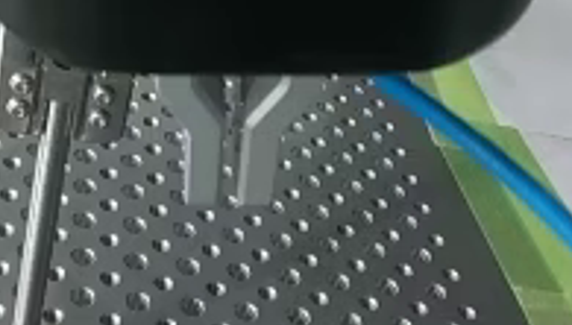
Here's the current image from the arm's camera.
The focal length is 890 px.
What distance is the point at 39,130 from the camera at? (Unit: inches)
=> 8.1
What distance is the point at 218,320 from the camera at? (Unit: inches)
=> 12.6
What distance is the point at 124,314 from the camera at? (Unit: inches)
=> 12.2
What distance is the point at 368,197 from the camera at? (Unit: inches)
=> 15.8
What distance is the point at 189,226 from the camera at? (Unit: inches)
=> 14.0
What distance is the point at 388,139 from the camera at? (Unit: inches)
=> 17.5
